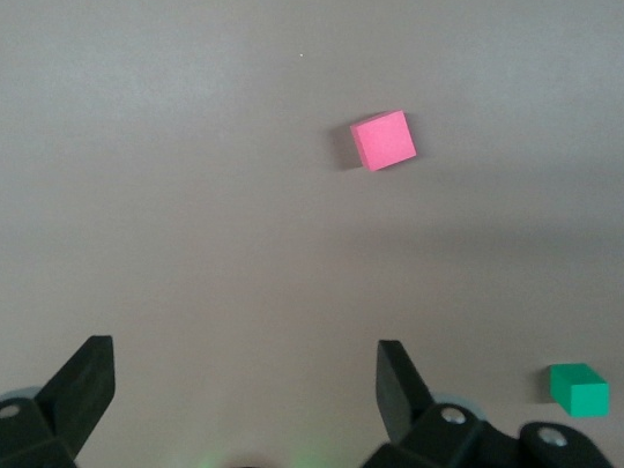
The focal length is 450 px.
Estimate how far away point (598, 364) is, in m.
0.648
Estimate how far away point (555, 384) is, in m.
0.644
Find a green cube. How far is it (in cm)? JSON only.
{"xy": [579, 390], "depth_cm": 60.6}
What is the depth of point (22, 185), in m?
0.641
